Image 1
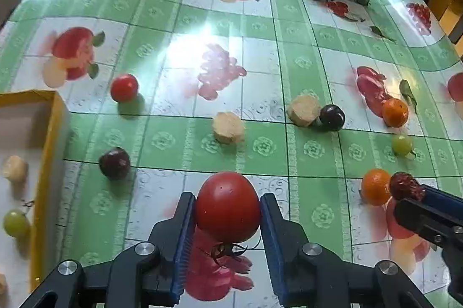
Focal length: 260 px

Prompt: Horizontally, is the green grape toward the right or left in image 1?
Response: Left.

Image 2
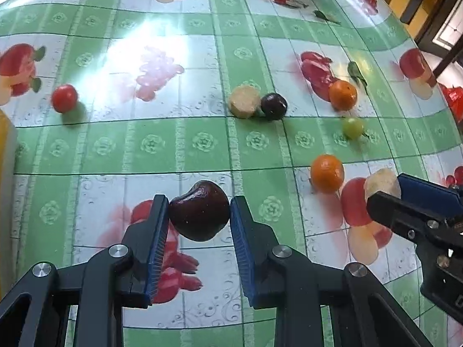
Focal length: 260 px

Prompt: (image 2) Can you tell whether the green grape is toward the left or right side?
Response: Right.

